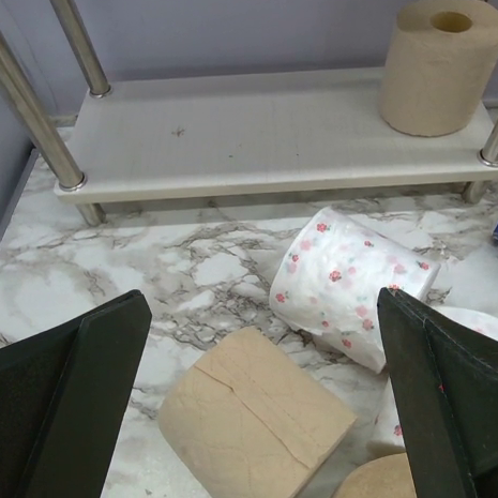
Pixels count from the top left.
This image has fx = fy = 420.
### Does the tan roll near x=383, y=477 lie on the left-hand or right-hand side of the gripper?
Right.

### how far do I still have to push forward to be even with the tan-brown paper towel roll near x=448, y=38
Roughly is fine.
33 centimeters.

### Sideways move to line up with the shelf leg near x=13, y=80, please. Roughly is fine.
Left: 22 centimeters.

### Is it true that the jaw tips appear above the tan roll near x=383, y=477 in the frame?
Yes.

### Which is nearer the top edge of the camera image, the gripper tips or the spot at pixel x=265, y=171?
The spot at pixel x=265, y=171.

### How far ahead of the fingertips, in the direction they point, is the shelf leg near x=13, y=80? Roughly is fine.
25 centimeters.

